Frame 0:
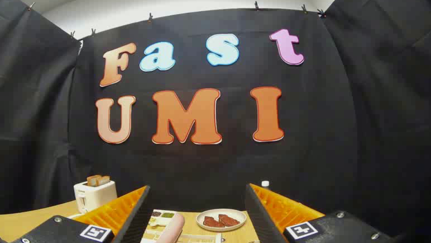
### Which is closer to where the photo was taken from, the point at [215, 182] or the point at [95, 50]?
point at [215, 182]

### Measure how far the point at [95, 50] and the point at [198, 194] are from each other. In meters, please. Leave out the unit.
1.251

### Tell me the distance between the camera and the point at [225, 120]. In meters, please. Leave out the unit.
0.849

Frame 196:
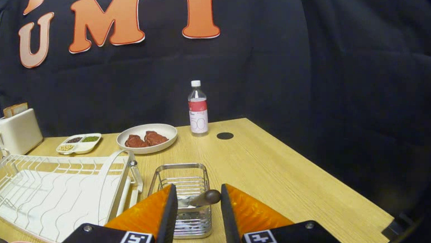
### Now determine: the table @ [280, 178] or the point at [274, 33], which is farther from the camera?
point at [274, 33]

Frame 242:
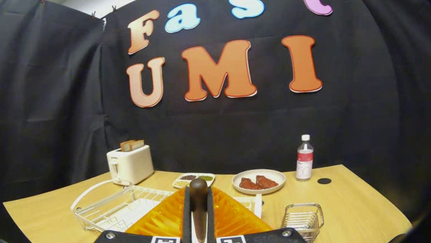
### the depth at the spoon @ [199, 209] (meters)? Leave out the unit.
0.124

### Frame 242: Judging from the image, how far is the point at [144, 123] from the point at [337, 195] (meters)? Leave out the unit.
0.962

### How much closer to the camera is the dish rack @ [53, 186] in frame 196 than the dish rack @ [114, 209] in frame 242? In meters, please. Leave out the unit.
0.167

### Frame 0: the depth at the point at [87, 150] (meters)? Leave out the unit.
0.874

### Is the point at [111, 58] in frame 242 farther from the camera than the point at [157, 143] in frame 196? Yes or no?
Yes

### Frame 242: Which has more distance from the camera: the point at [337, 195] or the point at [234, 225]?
point at [337, 195]

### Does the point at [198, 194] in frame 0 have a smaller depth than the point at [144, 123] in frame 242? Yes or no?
Yes

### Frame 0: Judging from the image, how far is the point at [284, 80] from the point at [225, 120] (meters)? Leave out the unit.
0.381

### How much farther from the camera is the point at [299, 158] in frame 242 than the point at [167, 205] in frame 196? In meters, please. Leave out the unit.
0.473

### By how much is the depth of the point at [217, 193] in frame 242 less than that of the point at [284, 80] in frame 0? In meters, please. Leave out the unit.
0.733

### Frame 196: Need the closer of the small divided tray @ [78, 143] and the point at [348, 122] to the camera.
small divided tray @ [78, 143]

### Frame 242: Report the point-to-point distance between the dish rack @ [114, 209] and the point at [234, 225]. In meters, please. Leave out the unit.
0.498

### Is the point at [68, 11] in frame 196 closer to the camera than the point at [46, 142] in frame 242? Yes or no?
Yes

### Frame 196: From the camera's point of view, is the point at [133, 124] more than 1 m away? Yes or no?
No

